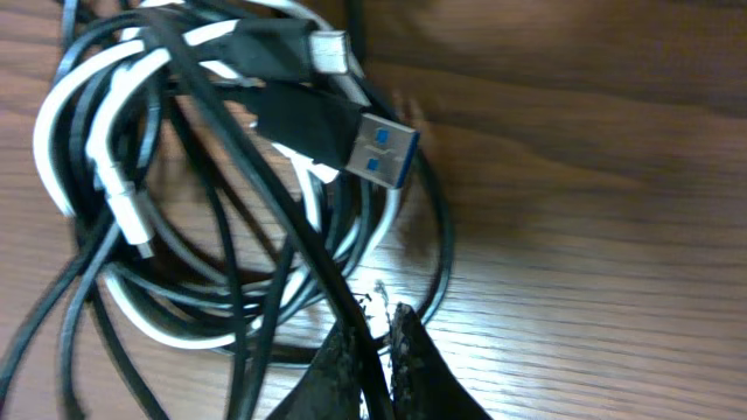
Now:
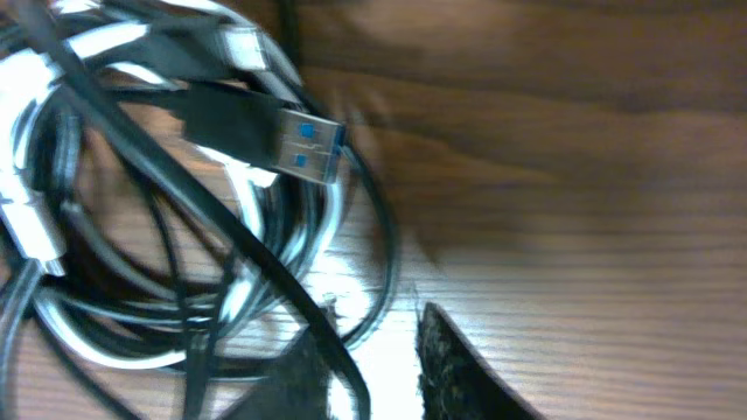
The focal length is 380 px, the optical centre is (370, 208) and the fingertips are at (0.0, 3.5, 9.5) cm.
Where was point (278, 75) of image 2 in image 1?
[353, 77]
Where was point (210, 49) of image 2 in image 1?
[294, 52]
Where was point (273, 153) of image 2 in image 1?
[345, 154]
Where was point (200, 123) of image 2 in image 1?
[273, 120]
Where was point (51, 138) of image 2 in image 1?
[130, 128]
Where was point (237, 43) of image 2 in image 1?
[321, 47]
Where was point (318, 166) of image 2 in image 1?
[389, 170]
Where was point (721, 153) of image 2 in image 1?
out of view
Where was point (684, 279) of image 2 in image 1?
out of view
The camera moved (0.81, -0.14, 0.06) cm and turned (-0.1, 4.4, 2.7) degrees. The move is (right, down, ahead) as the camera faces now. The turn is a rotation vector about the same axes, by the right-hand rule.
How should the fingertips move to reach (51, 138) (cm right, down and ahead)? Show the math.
Match in image 1: (130, 128)
Lens distortion: small, but the parallax is too slight for a reliable depth
Depth by eye: about 12.3 cm
Right of the camera: about -10.5 cm
Down from the camera: about -2.3 cm
From the fingertips = (right, down, depth) - fingertips = (-10.5, -2.3, 12.3) - (0.0, 3.5, 9.5) = (-10.5, -5.8, 2.8) cm
Is that point where the fingertips would close? no
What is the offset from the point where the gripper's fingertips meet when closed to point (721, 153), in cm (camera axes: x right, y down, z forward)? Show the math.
Match in image 1: out of view, so can't triangulate
Depth by eye: about 10.3 cm
Right of the camera: about 9.7 cm
Down from the camera: about -1.5 cm
From the fingertips = (right, down, depth) - fingertips = (9.7, -1.5, 10.3) - (0.0, 3.5, 9.5) = (9.7, -5.0, 0.8) cm
Is that point where the fingertips would close? no
